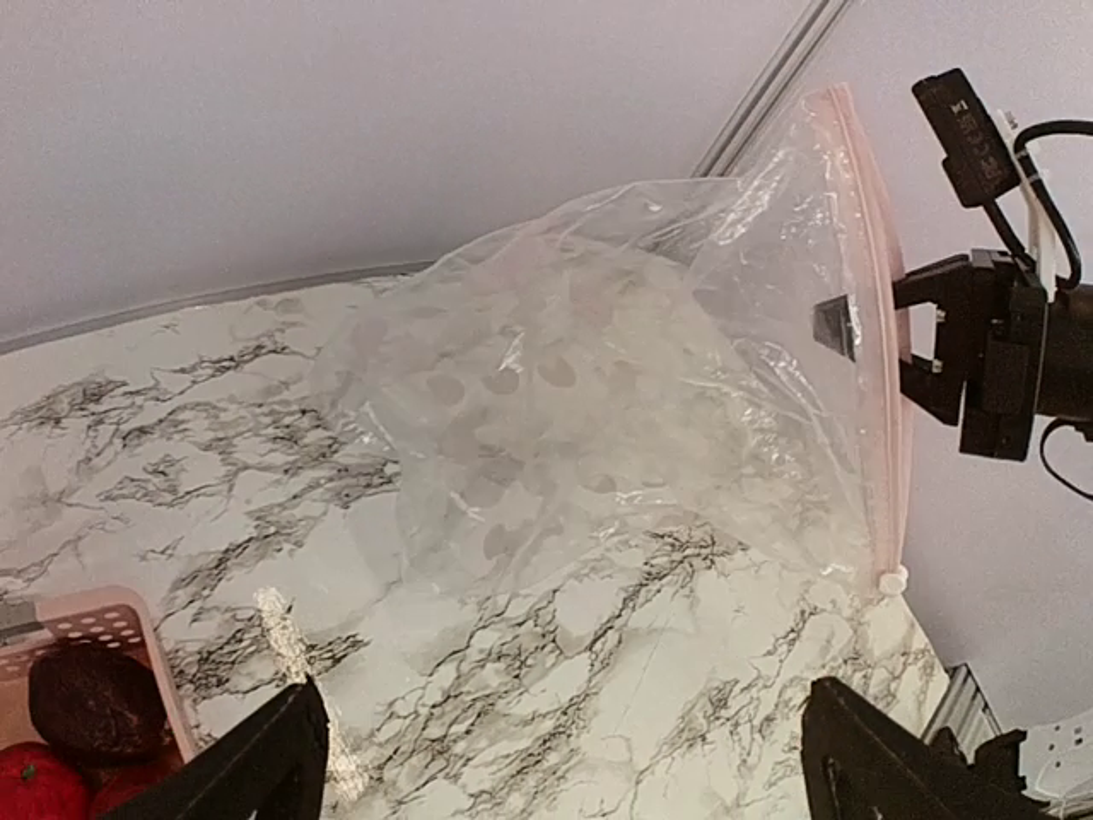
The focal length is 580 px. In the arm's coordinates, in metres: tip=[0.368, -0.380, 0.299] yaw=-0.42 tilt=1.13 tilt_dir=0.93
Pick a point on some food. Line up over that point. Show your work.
Food: pixel (96, 708)
Where the gripper would land: (373, 767)
Offset right in the picture ≈ -0.158 m
Offset up in the picture ≈ -0.005 m (as if seen from straight overhead; perspective puts the point's pixel above the landing spot)
Picture right, in the arm's axes = (cos(yaw), sin(yaw)) = (cos(-0.42), sin(-0.42)) = (0.913, -0.408)
Picture up, in the arm's axes = (-sin(yaw), cos(yaw)) = (0.408, 0.913)
Move = offset right × picture right + offset up × picture up = -0.158 × (0.913, -0.408) + (-0.005) × (0.408, 0.913) = (-0.146, 0.060) m
New position = tip + move = (0.368, -0.380) + (-0.146, 0.060) = (0.222, -0.320) m
Distance to move = √((-0.146)² + 0.060²) = 0.158 m
Lined up before moving (within 0.02 m)? 0.158 ≥ 0.02, so no
